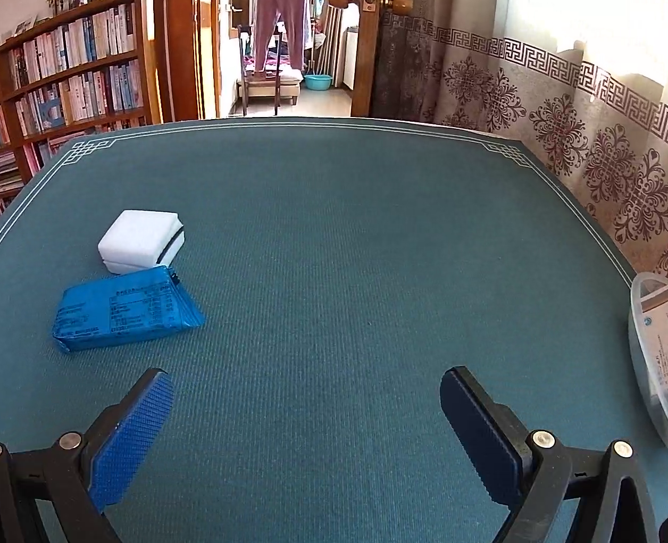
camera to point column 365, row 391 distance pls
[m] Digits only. 0.169
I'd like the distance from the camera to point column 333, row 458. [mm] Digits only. 141
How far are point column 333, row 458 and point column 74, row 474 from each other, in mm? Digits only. 121
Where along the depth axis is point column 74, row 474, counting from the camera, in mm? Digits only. 45
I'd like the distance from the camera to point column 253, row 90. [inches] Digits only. 115.1
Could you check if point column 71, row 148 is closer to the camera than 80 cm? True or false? True
